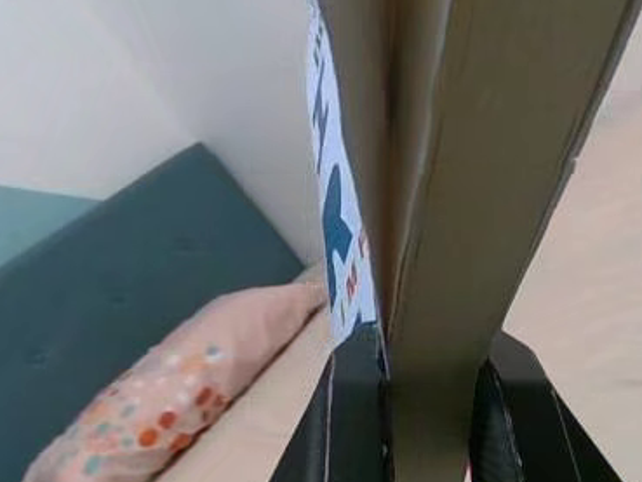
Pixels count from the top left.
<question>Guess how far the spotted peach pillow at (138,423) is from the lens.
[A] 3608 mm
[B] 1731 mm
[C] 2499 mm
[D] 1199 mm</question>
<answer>D</answer>
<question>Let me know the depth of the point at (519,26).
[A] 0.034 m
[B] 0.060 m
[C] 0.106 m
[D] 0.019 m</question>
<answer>B</answer>
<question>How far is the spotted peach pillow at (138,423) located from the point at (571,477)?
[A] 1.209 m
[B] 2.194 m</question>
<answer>A</answer>
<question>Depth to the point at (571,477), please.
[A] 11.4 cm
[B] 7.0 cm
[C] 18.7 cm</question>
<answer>B</answer>
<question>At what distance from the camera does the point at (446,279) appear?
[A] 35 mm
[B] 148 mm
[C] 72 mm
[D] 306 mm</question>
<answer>C</answer>
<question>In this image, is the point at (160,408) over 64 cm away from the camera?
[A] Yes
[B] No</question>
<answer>A</answer>
